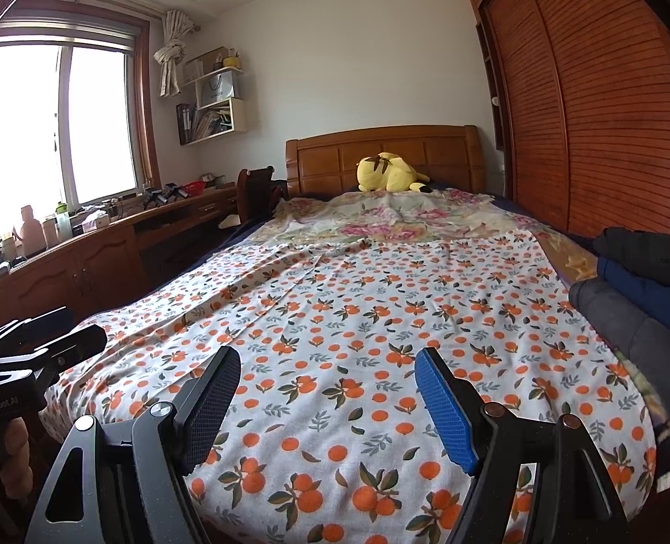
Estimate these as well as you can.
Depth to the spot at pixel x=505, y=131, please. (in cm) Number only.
104.5

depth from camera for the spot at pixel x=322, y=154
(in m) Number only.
1.993

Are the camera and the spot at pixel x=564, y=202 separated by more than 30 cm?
yes

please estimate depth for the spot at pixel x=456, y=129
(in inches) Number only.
70.5

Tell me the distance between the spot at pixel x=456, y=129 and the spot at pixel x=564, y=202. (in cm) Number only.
140.9

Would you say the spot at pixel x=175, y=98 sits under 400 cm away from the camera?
yes

